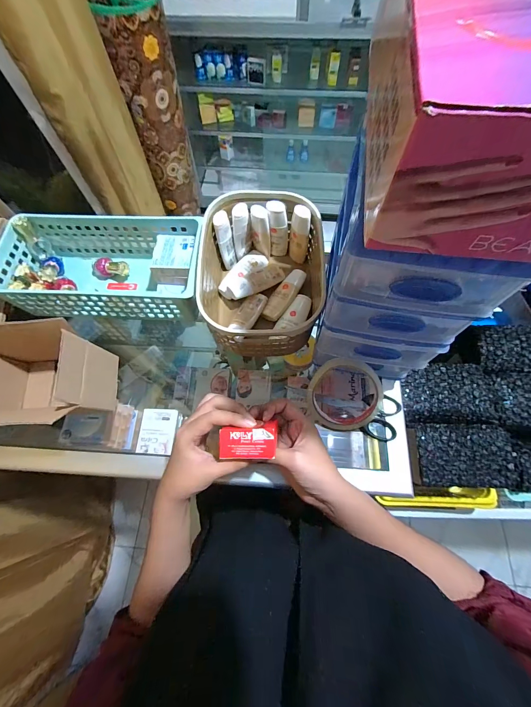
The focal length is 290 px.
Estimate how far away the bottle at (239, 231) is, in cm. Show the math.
Edges: (238, 202), (242, 257)
Real span ≈ 8.5 cm
Span in pixels = √((242 − 238)² + (257 − 202)²) = 55 px
Depth = focal length × real span / span in pixels = 290 × 8.5 / 55 = 44.8 cm
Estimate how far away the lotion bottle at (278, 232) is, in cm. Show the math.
Edges: (275, 200), (281, 256)
Real span ≈ 8.9 cm
Span in pixels = √((281 − 275)² + (256 − 200)²) = 56 px
Depth = focal length × real span / span in pixels = 290 × 8.9 / 56 = 46.1 cm
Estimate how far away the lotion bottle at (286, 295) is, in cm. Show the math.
Edges: (303, 271), (265, 319)
Real span ≈ 9.6 cm
Span in pixels = √((303 − 265)² + (319 − 271)²) = 61 px
Depth = focal length × real span / span in pixels = 290 × 9.6 / 61 = 45.6 cm
